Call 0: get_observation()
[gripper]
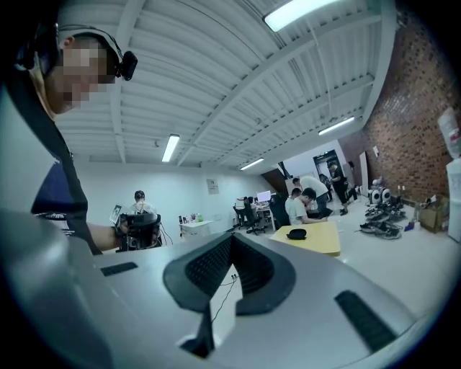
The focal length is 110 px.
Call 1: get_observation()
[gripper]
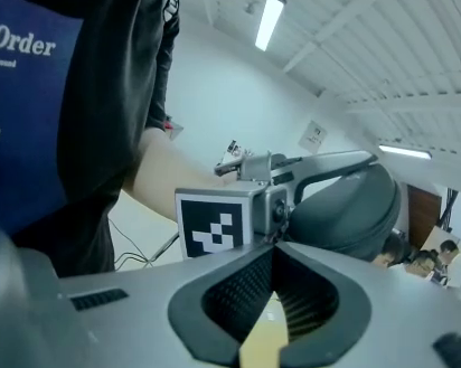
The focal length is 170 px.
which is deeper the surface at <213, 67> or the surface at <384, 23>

the surface at <213, 67>

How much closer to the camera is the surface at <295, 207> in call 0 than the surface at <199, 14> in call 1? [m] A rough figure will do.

0.9 meters

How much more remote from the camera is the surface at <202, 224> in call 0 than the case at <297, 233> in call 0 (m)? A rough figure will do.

1.7 meters

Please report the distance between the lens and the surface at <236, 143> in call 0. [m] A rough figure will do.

3.3 meters

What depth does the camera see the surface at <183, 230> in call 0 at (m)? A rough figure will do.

3.0 meters

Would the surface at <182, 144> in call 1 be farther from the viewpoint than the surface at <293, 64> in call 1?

yes

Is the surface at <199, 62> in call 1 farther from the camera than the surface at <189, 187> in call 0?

no

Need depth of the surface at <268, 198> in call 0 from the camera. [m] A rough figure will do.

3.9 meters

